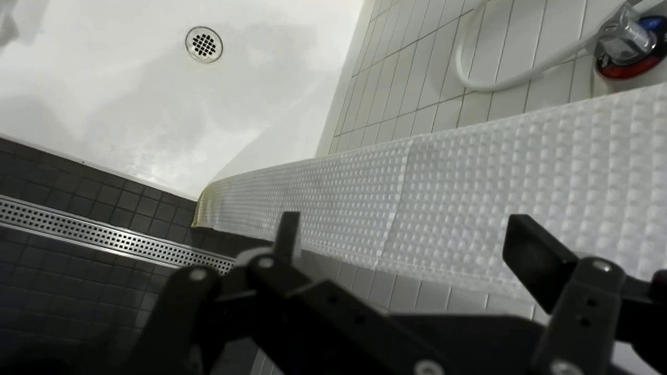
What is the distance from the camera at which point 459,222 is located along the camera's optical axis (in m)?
0.279

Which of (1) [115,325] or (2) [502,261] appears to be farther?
(1) [115,325]

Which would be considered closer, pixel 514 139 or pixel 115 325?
pixel 514 139

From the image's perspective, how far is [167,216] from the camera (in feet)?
3.780

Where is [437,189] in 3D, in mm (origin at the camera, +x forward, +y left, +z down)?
(312, -85, 2)

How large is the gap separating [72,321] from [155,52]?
80.7 centimetres

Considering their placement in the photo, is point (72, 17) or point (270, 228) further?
point (72, 17)

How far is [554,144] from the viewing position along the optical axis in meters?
0.242

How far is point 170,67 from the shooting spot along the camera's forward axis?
1.197 meters

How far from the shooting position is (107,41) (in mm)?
1121

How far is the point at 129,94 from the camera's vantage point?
113.4 centimetres

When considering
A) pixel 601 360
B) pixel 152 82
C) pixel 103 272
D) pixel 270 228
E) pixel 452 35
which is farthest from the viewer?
pixel 152 82

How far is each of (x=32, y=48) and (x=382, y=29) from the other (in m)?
1.057

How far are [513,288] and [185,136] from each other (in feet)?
3.774

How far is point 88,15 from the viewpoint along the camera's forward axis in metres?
1.104

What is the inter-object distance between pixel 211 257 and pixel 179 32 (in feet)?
2.378

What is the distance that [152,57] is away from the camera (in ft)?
3.856

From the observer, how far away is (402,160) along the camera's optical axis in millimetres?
364

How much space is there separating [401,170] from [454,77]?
64.3cm

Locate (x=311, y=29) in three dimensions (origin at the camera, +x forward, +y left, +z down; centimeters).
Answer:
(144.9, 8.5, -60.0)

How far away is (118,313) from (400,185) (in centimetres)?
105.3

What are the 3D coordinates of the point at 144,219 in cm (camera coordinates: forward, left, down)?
(112.4, 55.8, 9.3)

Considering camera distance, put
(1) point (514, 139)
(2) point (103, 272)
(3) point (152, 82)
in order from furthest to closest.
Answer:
(3) point (152, 82) > (2) point (103, 272) > (1) point (514, 139)
